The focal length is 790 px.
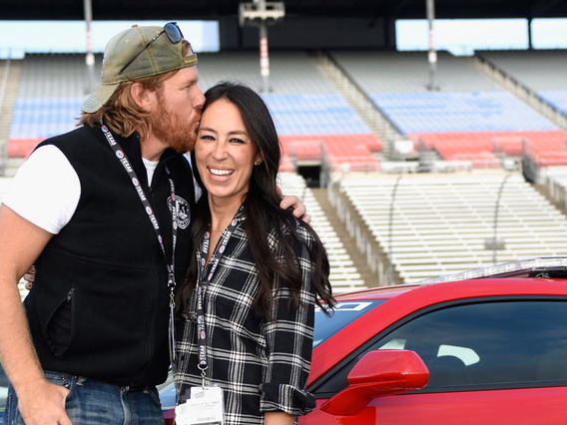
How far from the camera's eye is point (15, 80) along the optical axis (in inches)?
1407

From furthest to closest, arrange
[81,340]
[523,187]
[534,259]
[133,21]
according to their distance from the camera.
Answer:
[133,21]
[523,187]
[534,259]
[81,340]

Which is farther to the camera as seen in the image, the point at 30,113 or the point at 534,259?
the point at 30,113

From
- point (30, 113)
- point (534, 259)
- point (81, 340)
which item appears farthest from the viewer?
point (30, 113)

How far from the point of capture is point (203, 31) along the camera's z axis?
39.8 meters

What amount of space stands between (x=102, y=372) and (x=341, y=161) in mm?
24832

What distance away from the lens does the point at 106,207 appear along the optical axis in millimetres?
2273

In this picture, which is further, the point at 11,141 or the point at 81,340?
the point at 11,141

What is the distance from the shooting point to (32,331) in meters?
2.28

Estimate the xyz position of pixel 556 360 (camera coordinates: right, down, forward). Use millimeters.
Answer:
(1041, 565, 3004)

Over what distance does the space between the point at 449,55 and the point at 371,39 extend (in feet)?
14.3

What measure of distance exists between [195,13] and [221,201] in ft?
127

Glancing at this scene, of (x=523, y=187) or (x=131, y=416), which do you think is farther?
(x=523, y=187)

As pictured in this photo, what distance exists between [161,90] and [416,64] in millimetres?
38399

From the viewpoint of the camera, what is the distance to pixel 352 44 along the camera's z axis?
139ft

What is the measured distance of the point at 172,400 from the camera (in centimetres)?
299

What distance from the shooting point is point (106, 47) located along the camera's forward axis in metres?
2.48

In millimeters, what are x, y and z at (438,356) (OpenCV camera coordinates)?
(569, 529, 2886)

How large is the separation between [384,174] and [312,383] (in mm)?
22958

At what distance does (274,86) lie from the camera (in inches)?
1412

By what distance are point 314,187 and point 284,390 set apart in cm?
2355

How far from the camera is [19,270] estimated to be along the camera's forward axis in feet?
7.09

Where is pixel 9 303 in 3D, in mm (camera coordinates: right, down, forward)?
(-736, 245, 2103)
